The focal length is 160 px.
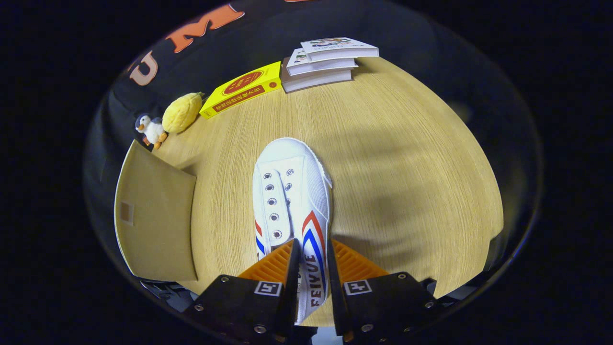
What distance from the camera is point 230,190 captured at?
227mm

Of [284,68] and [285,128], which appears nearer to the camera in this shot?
[285,128]

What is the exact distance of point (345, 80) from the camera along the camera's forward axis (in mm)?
286

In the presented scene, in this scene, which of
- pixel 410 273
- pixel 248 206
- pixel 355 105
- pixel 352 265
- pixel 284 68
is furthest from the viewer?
pixel 284 68

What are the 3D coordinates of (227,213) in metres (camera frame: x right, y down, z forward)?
(-0.127, 0.061, 0.208)

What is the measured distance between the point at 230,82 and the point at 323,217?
1.884 feet

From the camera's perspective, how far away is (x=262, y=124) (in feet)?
0.914

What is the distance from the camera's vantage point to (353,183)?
0.187 m

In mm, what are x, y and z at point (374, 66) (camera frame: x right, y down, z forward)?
(175, -359, 302)

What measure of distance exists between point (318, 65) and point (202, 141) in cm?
34.7

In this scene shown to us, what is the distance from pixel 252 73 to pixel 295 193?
493 millimetres

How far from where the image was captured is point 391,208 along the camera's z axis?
6.41 inches

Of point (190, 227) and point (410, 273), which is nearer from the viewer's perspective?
point (410, 273)

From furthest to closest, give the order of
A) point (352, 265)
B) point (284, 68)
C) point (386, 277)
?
point (284, 68) → point (352, 265) → point (386, 277)

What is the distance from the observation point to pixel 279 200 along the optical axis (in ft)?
0.520

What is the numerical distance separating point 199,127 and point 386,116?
0.488 m

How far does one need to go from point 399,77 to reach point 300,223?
0.421m

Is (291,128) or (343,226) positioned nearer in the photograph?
(343,226)

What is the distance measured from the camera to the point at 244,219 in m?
0.198

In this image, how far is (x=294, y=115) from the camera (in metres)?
0.268

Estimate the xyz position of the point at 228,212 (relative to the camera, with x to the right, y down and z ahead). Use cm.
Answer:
(-12.7, 5.8, 20.9)

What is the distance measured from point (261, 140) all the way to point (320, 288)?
0.866 feet

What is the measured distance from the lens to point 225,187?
0.232 m
